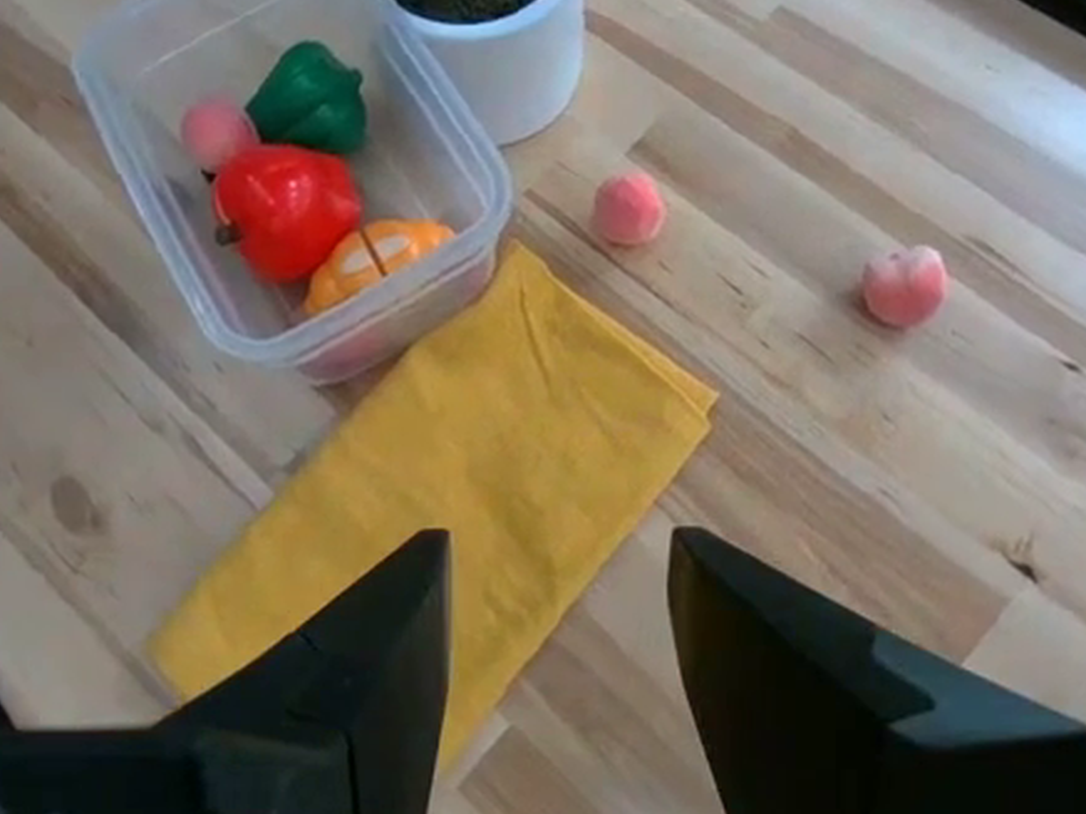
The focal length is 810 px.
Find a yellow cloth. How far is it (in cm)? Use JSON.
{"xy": [524, 433], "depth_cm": 33.7}
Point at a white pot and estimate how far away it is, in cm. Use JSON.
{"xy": [509, 58], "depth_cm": 33.1}
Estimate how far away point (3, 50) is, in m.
0.427
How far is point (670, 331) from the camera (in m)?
0.354
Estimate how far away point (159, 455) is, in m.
0.358
